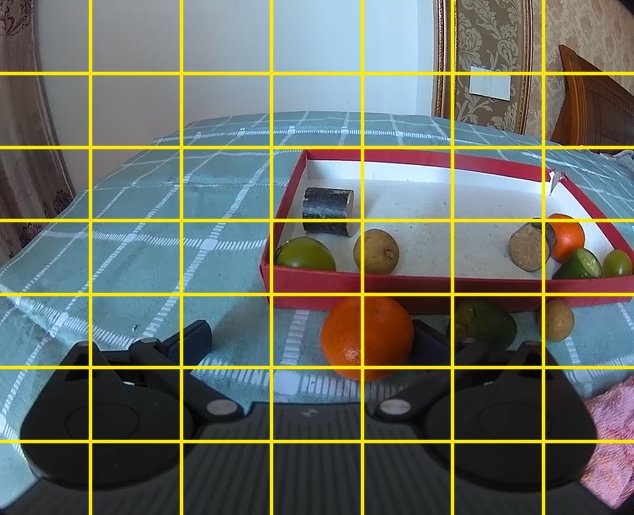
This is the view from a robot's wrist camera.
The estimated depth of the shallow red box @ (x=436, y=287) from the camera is 5 inches.
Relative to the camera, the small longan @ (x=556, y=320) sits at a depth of 5 inches.
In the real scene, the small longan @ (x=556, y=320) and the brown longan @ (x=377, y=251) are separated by 5 inches, point to point.
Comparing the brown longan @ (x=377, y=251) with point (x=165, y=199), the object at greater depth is point (x=165, y=199).
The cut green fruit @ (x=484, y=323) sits 5 inches from the camera.
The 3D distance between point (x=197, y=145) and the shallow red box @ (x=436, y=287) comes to 17 inches.
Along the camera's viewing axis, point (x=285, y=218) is 8 inches out.
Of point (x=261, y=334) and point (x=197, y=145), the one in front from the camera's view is point (x=261, y=334).
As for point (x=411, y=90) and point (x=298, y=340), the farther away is point (x=411, y=90).
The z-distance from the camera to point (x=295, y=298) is 6 inches.
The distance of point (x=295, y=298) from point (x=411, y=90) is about 33 inches.
